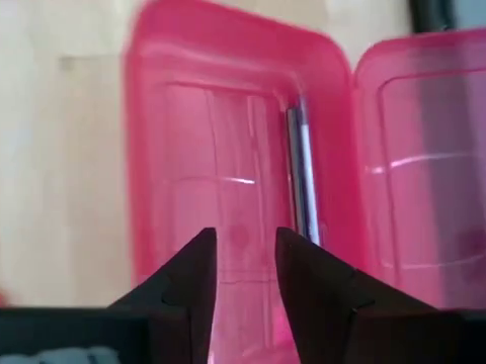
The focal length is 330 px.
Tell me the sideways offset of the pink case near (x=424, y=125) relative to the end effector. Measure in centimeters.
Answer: Roughly 13.5 cm right for the pink case near (x=424, y=125).
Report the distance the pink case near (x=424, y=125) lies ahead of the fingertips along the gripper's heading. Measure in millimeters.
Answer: Around 129 mm forward.
